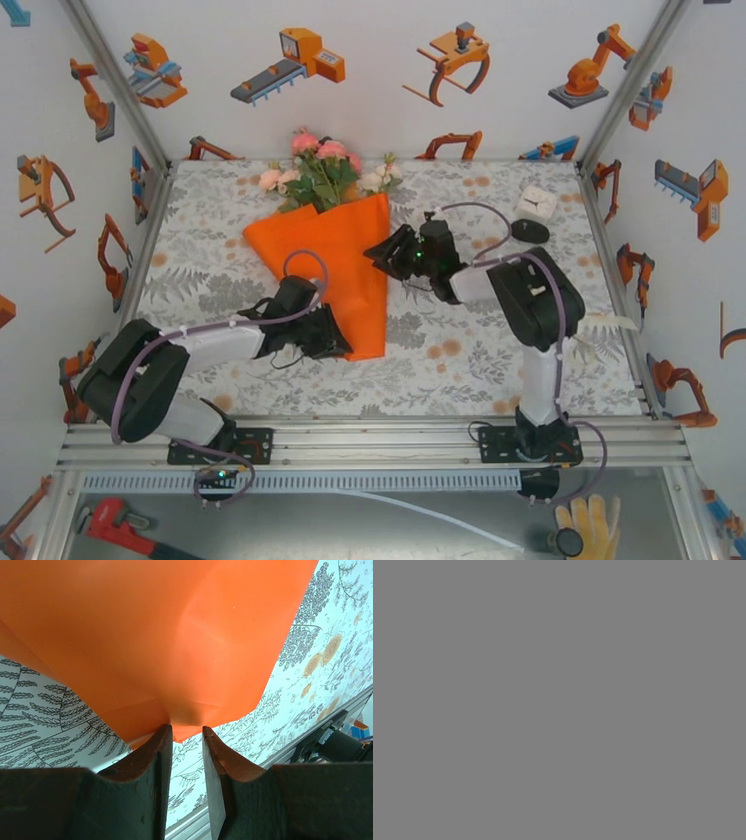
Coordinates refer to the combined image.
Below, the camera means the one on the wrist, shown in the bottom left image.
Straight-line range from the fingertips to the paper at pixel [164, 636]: 6.4 cm.
